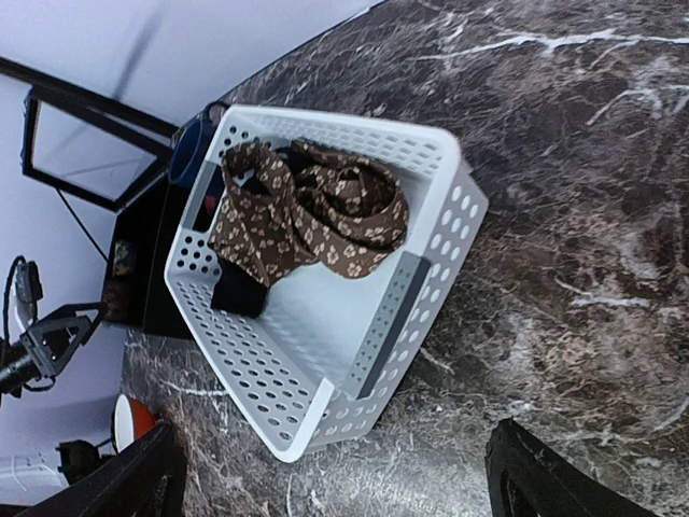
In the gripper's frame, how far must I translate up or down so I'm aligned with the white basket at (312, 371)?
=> It's 5.3 inches down in the gripper's frame.
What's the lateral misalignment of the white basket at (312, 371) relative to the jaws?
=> Around 0.8 inches left.
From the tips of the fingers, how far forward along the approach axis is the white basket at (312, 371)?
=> Looks like 7.0 inches.
